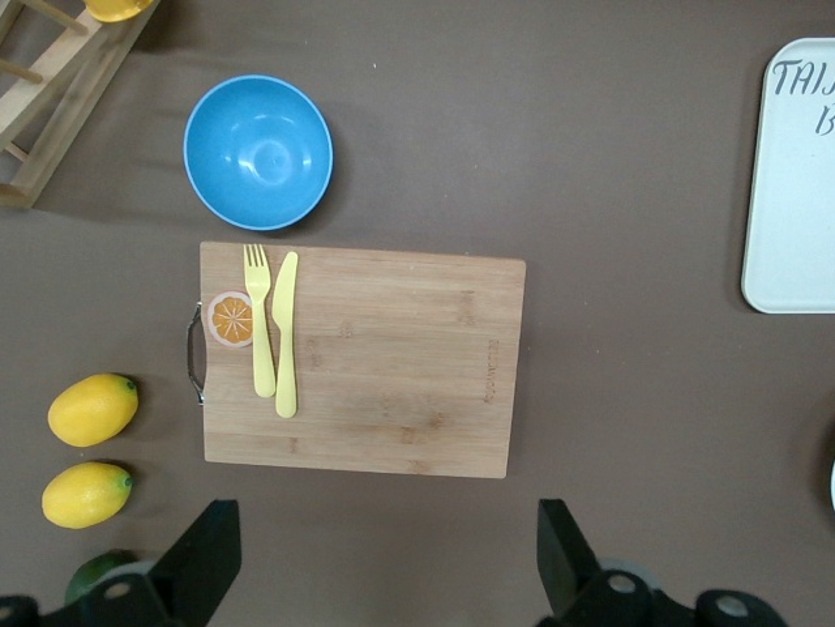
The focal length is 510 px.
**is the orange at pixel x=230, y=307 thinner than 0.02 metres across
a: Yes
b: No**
b

